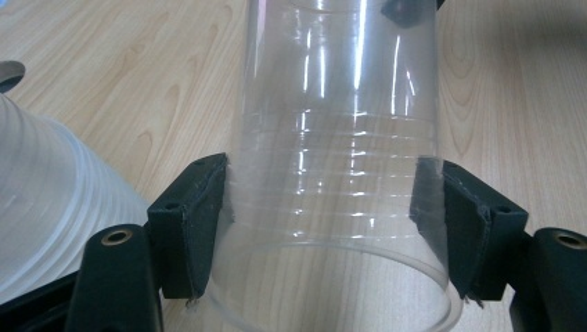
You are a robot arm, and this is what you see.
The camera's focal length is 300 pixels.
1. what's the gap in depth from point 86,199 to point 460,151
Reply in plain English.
Depth difference is 10.2 cm.
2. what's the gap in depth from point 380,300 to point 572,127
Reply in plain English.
Depth difference is 5.2 cm.
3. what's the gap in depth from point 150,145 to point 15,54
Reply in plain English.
Depth difference is 6.5 cm.
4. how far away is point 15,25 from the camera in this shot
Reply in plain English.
Roughly 30.8 cm.
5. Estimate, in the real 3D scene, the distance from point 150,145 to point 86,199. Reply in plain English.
The distance is about 12.5 cm.
